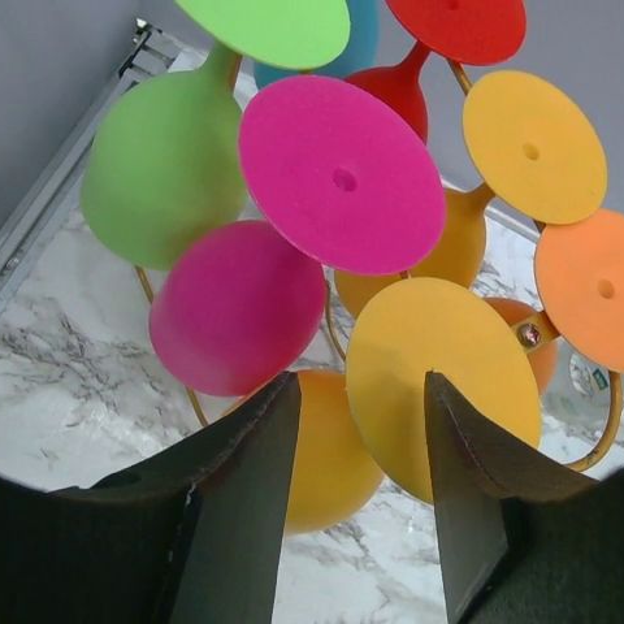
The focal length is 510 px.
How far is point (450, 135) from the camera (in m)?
0.585
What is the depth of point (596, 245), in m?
0.217
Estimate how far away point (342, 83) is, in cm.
18.0
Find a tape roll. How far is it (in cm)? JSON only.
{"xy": [576, 397], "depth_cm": 57.8}
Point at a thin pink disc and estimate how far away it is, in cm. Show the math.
Position in the image: (342, 176)
Edges: (259, 93), (423, 257)
Size in the image = √((423 - 259)² + (257 - 93)²) = 232 px
Real size ≈ 7.5 cm
Distance = focal length × real size / size in the image = 510 × 7.5 / 232 = 16.5 cm
